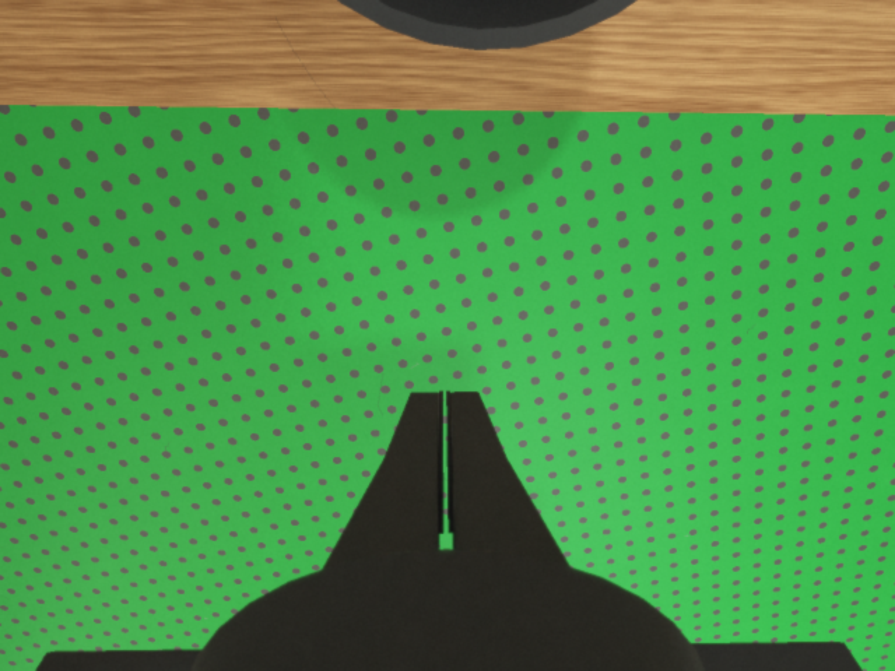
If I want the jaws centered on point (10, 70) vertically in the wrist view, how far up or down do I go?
Up by 6.2cm
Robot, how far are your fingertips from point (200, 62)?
About 14.0cm
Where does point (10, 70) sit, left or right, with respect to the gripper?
Left
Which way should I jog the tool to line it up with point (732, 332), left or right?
Right
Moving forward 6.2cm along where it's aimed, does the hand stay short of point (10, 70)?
Yes
